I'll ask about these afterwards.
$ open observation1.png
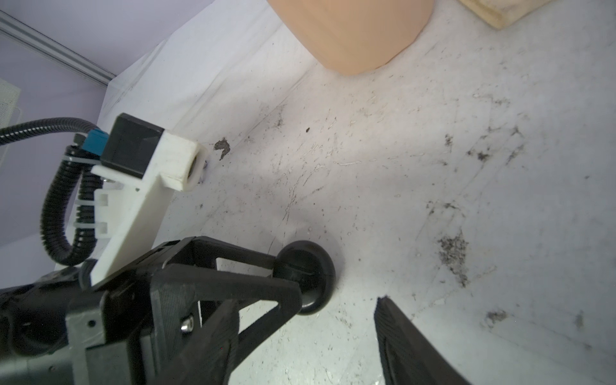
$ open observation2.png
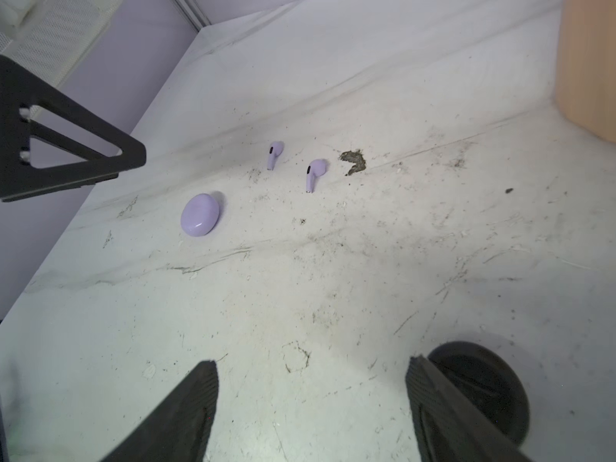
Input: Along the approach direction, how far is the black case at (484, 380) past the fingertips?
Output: 2.1 centimeters
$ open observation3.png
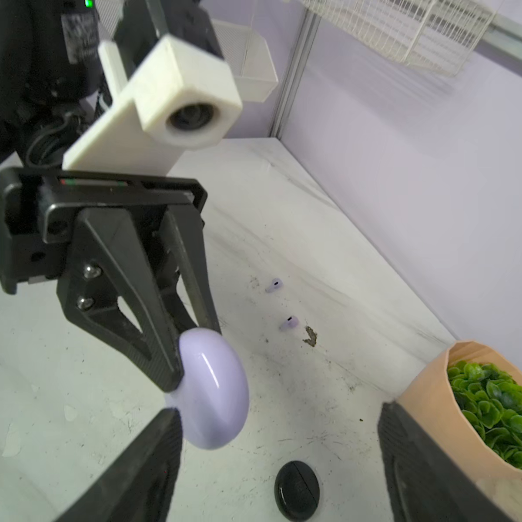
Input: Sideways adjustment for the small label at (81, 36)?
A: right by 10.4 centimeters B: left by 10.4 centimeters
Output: B
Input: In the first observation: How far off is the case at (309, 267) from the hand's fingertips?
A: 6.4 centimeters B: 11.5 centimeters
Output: A
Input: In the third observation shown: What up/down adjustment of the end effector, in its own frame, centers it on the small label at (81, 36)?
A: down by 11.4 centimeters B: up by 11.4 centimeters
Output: B
